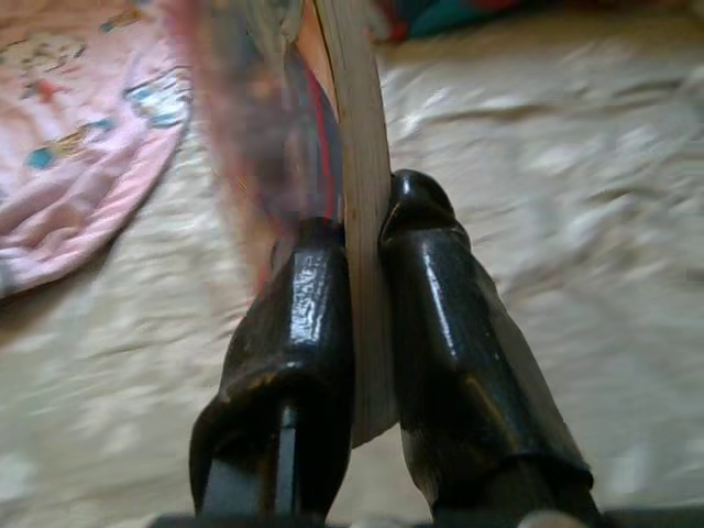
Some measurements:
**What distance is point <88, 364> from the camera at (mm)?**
It's about 449 mm away.

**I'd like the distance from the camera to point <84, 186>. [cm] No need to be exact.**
Its depth is about 60 cm.

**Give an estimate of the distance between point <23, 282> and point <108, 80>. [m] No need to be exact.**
Estimated: 0.51 m.

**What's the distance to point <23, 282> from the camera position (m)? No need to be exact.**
Point <23, 282> sits about 0.48 m away.

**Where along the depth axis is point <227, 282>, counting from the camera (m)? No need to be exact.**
Its depth is about 0.51 m.

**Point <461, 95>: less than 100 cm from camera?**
yes

